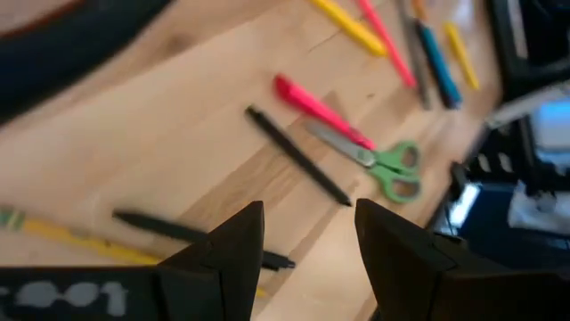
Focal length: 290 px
In image terms, the vertical direction the pink pen at (291, 93) must move to reach the grey pen at (406, 21) is up.
In the image, the sideways direction toward the grey pen at (406, 21) for the gripper is right.
Pushing the grey pen at (406, 21) to the pink pen at (291, 93) moves it, in depth from the camera, closer
